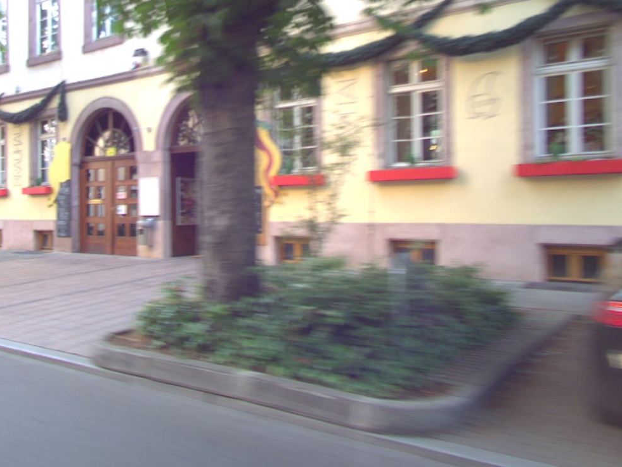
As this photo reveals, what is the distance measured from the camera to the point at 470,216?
10.7 metres

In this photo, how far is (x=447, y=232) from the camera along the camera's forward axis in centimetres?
1088

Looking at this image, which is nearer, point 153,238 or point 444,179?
point 444,179

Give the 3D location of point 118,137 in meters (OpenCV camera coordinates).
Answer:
(-4.78, -2.31, 15.12)

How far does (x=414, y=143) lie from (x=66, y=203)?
30.7 feet

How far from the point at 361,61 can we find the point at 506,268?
4.15 meters

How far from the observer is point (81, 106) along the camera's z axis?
15432mm

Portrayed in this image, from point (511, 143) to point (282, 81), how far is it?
229 inches

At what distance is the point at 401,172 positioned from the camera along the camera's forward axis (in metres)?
11.0

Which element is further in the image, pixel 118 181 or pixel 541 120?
pixel 118 181

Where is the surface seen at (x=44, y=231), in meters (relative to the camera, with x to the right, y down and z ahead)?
(-7.21, -0.01, 16.28)

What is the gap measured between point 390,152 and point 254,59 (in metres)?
6.35

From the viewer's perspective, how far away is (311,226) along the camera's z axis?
9.21m

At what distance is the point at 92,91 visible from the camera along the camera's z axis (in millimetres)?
15194

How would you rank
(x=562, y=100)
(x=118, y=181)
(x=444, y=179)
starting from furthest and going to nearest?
(x=118, y=181) → (x=444, y=179) → (x=562, y=100)

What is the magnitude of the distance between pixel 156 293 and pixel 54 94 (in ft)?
29.3

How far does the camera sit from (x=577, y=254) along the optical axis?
1016cm

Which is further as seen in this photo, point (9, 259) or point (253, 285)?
point (9, 259)

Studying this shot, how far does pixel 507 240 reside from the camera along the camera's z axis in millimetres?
10424

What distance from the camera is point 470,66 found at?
10.6 meters

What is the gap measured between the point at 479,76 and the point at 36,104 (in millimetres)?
11799

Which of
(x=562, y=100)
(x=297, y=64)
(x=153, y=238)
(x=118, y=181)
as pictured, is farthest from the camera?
(x=118, y=181)

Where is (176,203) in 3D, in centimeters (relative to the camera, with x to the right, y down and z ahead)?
(-315, -66, 1452)
